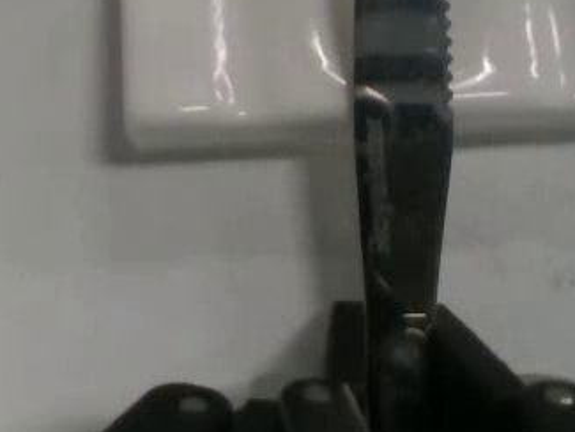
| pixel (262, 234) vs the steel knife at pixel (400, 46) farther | pixel (262, 234) |
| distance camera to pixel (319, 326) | 8.2 inches |
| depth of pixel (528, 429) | 5.3 inches |
